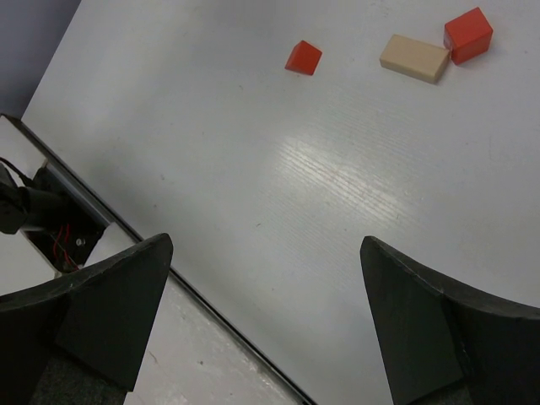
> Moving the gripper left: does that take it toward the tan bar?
no
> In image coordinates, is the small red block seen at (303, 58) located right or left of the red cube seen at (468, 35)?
left
